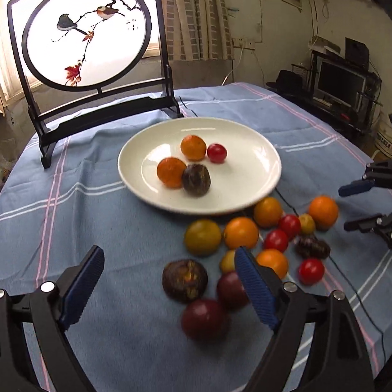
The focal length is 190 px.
Query: Width across the dark purple fruit at (196,180), please.
Result: 3.8 centimetres
Query: How long would a straight line from the small red tomato at (216,152) to the dark purple fruit at (196,180) be?
Result: 7.9 centimetres
Query: Which is the more distant of the dark purple fruit at (196,180) and the small red tomato at (216,152)?
Result: The small red tomato
